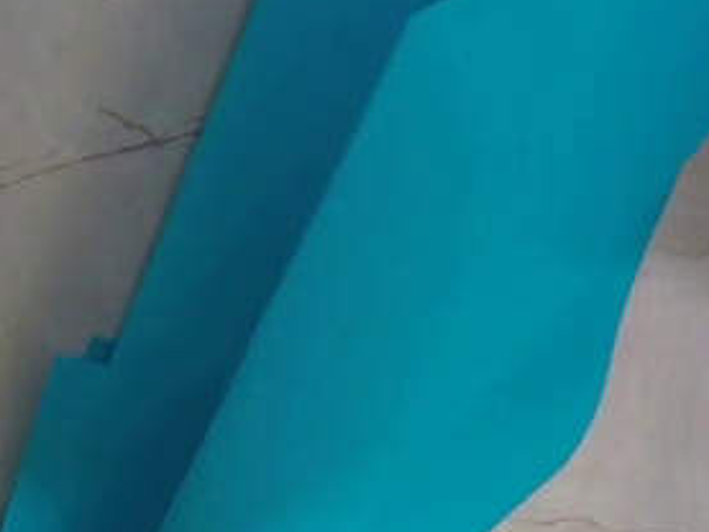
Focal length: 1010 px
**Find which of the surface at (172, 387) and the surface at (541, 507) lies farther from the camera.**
The surface at (541, 507) is further.

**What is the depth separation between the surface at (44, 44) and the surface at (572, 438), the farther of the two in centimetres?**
Looks like 7.8 cm.

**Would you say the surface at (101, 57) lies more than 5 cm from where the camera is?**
Yes

